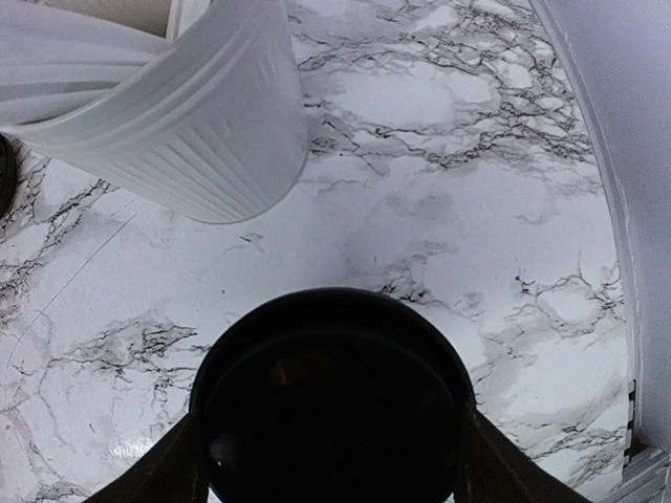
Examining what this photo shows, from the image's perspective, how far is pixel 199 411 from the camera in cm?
9.1

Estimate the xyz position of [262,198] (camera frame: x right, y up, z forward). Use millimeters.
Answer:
(-34, 27, 189)

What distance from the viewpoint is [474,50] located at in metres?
0.22

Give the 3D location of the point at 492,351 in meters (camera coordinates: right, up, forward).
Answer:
(0.103, -0.064, 0.203)

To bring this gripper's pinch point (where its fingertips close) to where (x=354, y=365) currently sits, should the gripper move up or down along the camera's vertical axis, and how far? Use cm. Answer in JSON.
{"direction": "up", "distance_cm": 2.2}

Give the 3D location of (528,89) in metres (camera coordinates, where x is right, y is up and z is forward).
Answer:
(0.147, 0.115, 0.218)

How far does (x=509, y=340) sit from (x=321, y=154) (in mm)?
165

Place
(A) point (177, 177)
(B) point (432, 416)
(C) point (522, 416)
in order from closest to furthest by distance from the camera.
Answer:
(B) point (432, 416)
(A) point (177, 177)
(C) point (522, 416)

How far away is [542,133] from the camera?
21.4cm

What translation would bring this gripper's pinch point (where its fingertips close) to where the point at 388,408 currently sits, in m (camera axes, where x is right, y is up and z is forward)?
(0.015, 0.011, -0.007)

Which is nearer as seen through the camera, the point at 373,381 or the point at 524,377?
the point at 373,381

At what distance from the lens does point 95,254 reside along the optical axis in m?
0.21

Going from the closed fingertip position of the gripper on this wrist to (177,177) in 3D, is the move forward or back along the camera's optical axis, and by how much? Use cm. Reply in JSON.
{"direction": "forward", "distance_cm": 2.2}

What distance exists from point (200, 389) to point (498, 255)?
0.612ft

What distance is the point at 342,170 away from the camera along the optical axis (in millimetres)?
215

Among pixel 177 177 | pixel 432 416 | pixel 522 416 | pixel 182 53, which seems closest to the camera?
pixel 182 53

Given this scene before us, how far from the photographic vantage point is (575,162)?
21.2cm

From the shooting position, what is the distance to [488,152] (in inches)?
8.42

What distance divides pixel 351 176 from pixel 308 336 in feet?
0.47

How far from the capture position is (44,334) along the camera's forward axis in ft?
0.69

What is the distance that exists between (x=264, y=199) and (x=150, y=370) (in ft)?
0.44

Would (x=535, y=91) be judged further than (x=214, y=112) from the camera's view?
Yes

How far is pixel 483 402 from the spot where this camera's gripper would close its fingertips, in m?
0.15

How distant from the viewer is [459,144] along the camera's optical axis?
21.5 centimetres

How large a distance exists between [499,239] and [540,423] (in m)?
0.13

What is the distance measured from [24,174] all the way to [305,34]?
9.84 inches

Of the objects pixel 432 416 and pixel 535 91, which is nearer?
pixel 432 416
